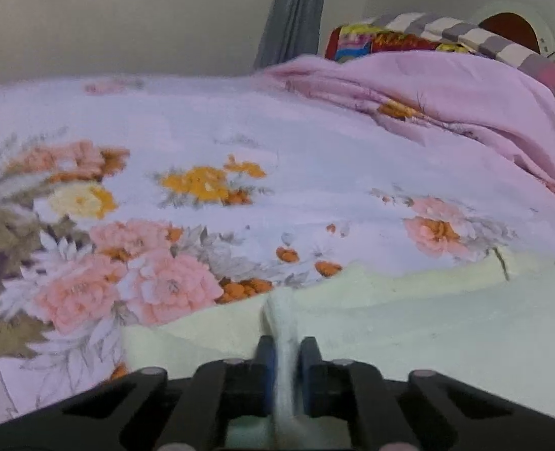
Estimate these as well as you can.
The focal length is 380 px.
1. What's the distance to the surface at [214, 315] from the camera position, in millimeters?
165 mm
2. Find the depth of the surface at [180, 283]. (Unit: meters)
0.19 m
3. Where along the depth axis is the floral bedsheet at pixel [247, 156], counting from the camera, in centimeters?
37 cm
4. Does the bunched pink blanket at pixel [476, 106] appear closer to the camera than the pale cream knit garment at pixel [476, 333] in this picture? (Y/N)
N
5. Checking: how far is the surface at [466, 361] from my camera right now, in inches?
7 in
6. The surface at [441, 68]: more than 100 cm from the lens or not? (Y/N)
N
